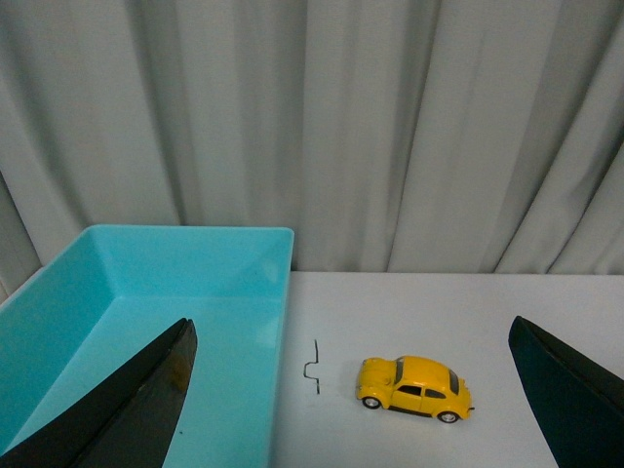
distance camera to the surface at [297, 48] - 16 inches
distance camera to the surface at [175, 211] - 19 inches
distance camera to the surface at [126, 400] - 3 inches
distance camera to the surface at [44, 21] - 15 inches
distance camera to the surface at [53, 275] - 15 inches
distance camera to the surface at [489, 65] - 15 inches
